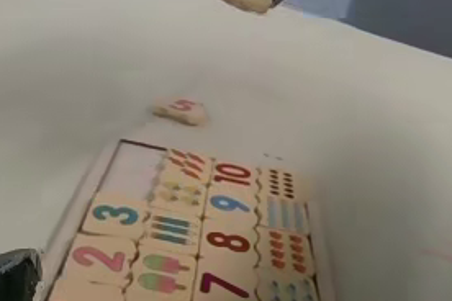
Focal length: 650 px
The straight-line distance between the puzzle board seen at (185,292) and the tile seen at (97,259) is 4 cm.
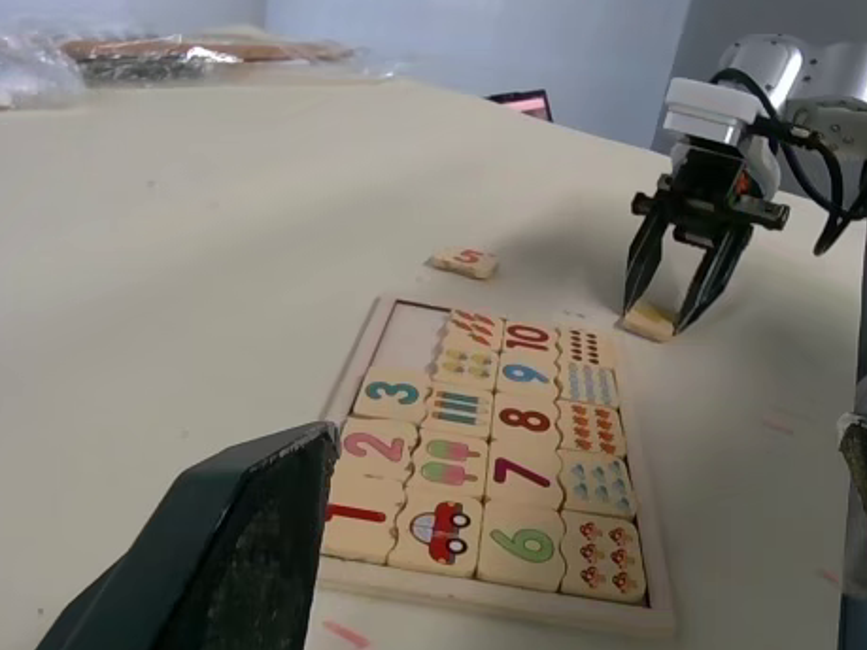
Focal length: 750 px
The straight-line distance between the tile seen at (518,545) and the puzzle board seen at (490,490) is 3 cm.
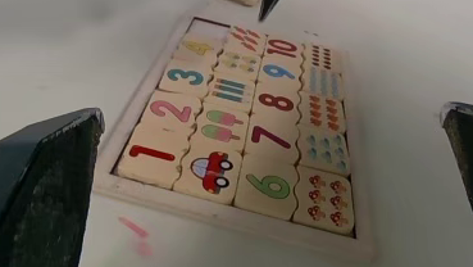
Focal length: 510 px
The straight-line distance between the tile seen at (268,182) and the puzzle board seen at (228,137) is 3 cm.
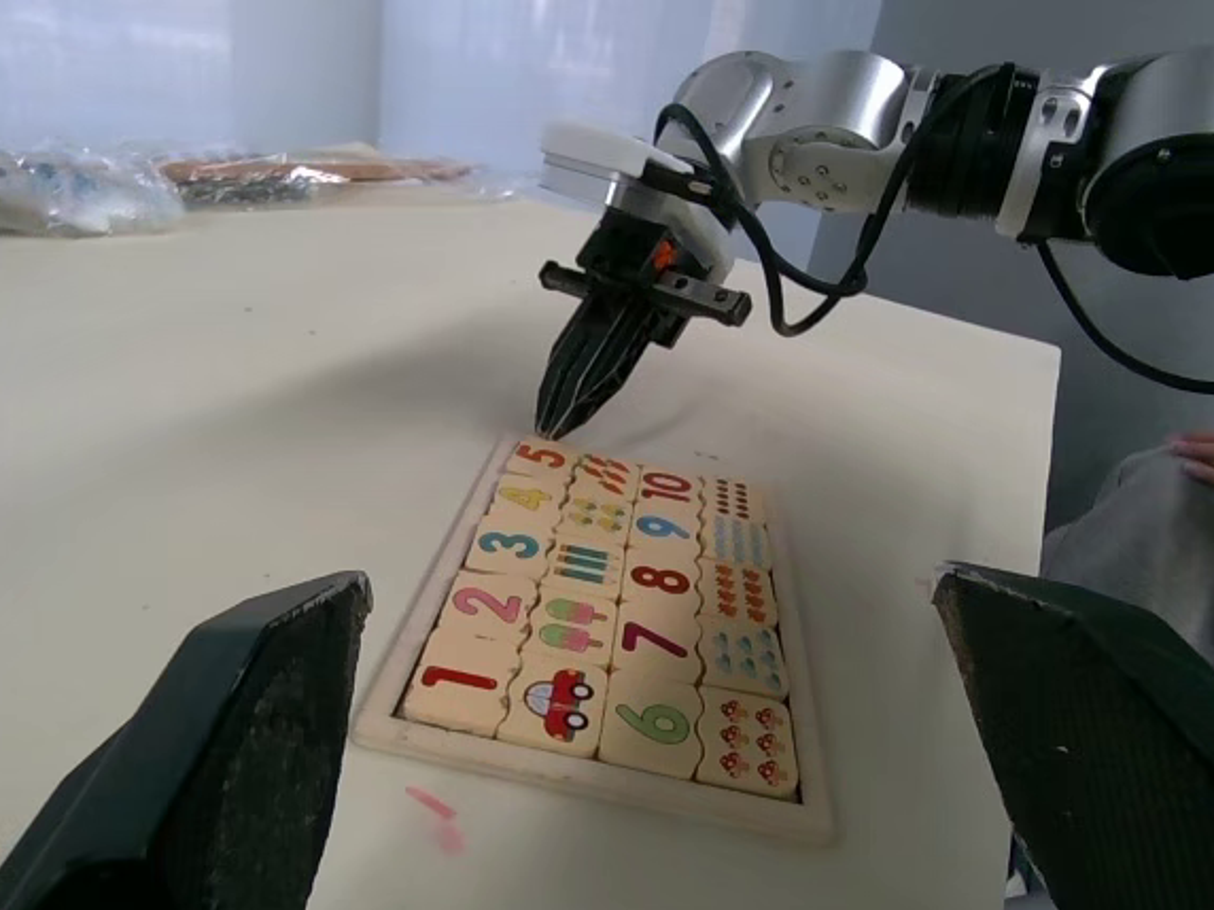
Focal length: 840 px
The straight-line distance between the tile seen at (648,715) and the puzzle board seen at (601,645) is 3 cm.
